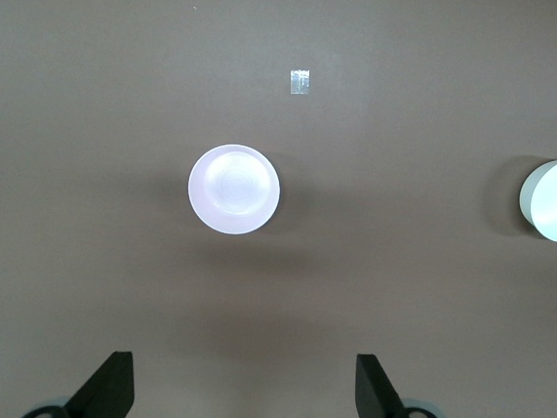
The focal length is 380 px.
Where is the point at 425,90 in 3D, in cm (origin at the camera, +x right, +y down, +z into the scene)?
(19.5, -15.7, 50.7)

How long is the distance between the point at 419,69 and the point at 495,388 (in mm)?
525

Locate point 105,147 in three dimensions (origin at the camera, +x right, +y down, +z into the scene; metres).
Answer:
(-0.240, -0.085, 0.520)

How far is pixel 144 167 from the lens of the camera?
529mm

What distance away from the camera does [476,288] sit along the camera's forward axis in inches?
22.90

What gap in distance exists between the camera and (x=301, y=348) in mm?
600

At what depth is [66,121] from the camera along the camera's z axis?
20.04 inches

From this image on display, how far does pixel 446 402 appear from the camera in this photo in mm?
628

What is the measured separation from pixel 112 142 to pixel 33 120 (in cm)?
10.9

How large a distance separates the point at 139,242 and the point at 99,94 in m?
0.213

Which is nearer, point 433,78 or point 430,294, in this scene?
point 433,78

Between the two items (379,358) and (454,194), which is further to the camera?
(379,358)

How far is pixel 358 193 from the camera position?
1.780 ft

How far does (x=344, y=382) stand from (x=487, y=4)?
579mm

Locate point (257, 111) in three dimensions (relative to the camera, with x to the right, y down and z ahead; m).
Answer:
(-0.029, -0.130, 0.512)

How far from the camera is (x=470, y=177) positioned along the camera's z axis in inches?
21.23

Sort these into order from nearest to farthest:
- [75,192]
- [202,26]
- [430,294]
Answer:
[202,26] → [75,192] → [430,294]

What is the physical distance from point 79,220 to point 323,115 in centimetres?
38.1

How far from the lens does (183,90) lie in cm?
50.3

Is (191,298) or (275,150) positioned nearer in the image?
(275,150)

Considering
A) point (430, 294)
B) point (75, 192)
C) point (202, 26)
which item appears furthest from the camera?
point (430, 294)

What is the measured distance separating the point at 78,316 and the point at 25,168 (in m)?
0.239

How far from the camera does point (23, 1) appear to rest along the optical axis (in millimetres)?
471
